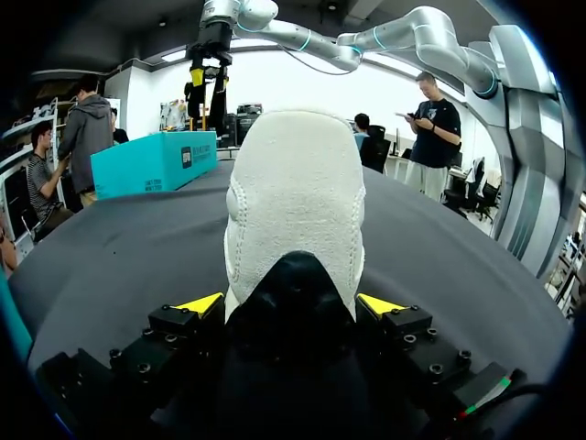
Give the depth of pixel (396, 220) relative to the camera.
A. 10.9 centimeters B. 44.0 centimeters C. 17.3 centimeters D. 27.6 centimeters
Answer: D
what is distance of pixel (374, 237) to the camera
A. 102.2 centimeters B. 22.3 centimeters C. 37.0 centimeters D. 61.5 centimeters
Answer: B
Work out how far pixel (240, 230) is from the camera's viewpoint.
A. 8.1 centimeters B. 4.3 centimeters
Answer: A
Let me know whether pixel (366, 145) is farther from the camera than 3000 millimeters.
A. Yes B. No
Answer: B
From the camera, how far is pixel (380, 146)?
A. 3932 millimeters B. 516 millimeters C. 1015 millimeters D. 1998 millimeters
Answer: D
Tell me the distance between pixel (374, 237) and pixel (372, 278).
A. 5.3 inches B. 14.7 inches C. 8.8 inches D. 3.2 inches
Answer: D
